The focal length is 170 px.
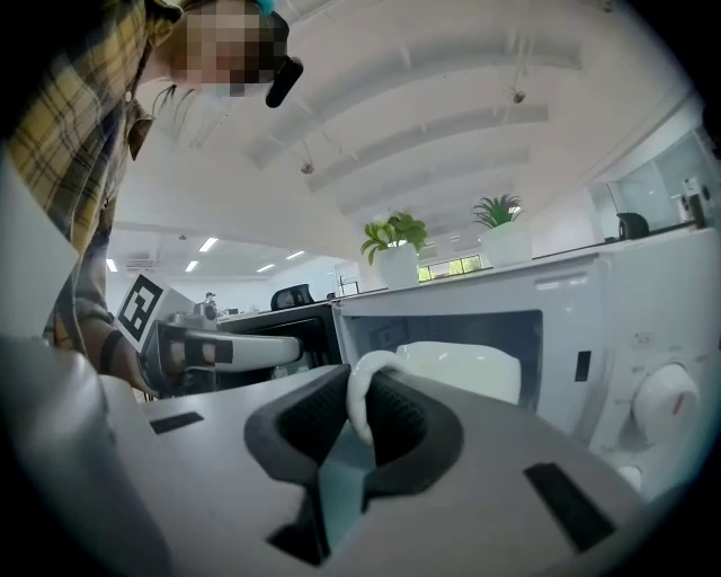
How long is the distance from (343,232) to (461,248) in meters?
3.972

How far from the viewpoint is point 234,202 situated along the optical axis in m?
2.113

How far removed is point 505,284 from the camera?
0.344ft

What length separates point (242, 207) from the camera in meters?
2.246

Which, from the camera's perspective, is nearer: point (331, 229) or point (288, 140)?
point (288, 140)

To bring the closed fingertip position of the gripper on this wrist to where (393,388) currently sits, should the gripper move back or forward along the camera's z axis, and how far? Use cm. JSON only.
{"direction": "back", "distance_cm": 2.9}

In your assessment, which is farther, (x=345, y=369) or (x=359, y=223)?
(x=359, y=223)

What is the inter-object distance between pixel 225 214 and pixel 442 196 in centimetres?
475.9

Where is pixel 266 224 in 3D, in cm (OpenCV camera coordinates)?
(-168.5, -104.7, 268.0)

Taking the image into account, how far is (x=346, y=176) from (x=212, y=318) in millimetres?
3891

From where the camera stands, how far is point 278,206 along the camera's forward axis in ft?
9.417

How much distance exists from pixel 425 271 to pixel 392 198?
3.031 m

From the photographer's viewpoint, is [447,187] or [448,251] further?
[448,251]

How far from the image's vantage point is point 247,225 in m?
2.355

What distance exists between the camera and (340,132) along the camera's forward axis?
7.162 ft

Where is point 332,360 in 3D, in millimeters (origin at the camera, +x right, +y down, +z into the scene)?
(-54, 142, 297)

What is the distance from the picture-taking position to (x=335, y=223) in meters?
4.339

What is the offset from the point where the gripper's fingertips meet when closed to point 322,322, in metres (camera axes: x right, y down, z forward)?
(-0.064, 0.018, 0.192)

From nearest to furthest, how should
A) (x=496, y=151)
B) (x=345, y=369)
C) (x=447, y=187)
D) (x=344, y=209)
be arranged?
(x=345, y=369) → (x=496, y=151) → (x=447, y=187) → (x=344, y=209)

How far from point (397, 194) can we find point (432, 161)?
3.872 ft

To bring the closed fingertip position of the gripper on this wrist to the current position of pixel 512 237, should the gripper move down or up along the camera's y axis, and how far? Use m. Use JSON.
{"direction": "up", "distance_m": 0.104}

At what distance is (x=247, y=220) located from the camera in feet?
7.692

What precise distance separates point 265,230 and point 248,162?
123.5 centimetres

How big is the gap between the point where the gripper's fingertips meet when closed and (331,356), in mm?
214

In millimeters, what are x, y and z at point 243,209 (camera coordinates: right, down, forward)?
(-1888, -1202, 2268)

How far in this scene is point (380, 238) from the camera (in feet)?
0.983

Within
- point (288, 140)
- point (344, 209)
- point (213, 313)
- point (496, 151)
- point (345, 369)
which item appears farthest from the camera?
point (344, 209)
